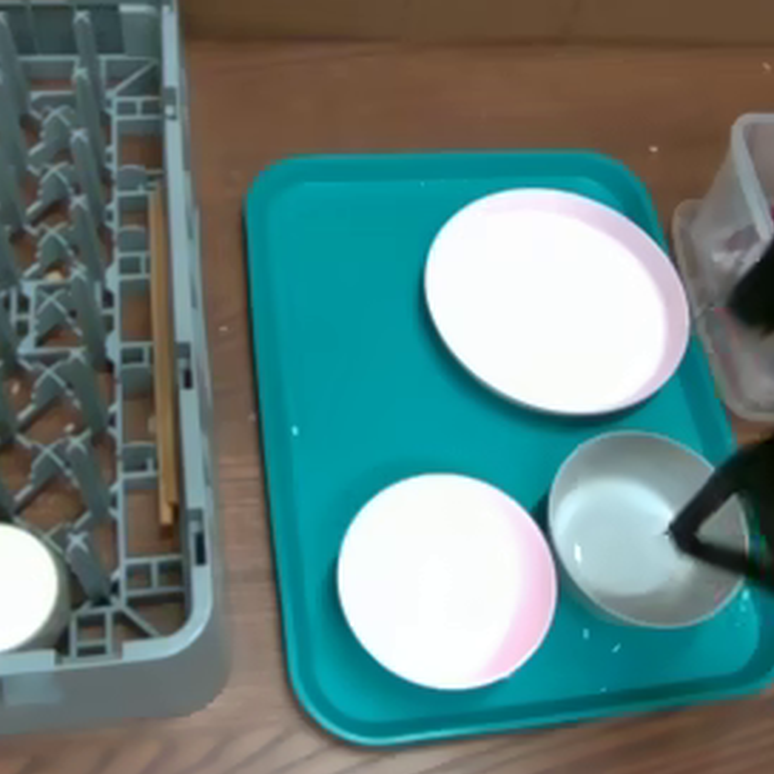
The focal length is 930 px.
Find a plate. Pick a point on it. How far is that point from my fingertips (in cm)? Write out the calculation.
Where the fingertips would meet: at (389, 738), depth ≈ 9.5 cm
Plate: at (556, 297), depth ≈ 65.3 cm
Ahead = object depth - fingertip depth = 65.3 - 9.5 = 55.8 cm
Right of the fingertips ≈ 11.2 cm
Down from the fingertips ≈ -11.4 cm
Total distance = √(ahead² + right² + down²) = √(55.8² + 11.2² + (-11.4)²) = 58.0 cm
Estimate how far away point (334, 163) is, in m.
0.67
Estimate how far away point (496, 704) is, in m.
0.52
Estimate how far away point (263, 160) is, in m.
0.69
